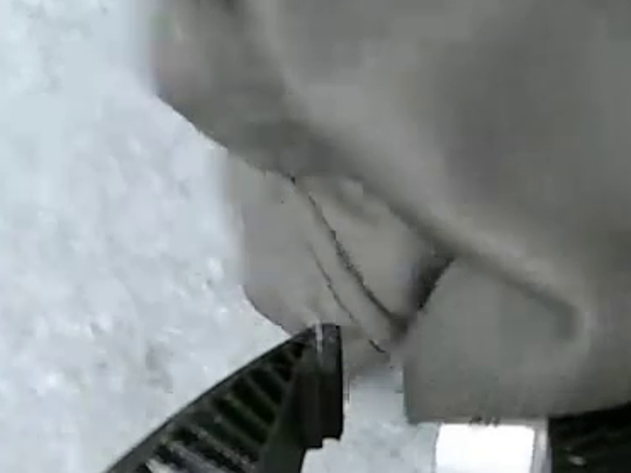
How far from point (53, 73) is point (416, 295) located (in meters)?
0.138

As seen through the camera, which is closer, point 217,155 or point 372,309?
point 372,309

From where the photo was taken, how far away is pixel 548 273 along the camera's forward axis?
9.6 cm

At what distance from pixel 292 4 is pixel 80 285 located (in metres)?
0.116

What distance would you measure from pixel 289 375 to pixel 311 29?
5.2 cm

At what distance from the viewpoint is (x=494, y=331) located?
107mm

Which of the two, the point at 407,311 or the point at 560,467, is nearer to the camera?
the point at 560,467

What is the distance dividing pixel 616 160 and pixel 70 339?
15.1 cm

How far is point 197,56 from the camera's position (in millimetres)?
135

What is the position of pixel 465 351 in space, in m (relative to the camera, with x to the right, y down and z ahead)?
(0.022, 0.017, 0.111)

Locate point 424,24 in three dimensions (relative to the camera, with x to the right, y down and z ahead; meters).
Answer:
(0.016, -0.031, 0.111)

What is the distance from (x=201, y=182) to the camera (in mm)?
191

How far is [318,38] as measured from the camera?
4.53 inches

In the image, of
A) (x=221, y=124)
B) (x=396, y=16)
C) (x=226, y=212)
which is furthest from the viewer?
(x=226, y=212)

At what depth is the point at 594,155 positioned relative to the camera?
10.0 cm

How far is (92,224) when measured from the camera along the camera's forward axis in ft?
0.684

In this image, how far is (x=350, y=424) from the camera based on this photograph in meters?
0.156

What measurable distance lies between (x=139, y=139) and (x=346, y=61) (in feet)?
0.345

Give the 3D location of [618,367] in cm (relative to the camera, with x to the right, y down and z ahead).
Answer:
(3.8, 1.6, 9.4)

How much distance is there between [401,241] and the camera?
0.148 m

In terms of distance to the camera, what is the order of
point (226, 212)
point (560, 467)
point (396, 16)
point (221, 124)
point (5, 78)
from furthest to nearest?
point (5, 78) > point (226, 212) > point (221, 124) > point (396, 16) > point (560, 467)

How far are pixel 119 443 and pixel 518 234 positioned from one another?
0.410 feet

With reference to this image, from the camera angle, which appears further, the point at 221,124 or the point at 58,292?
the point at 58,292
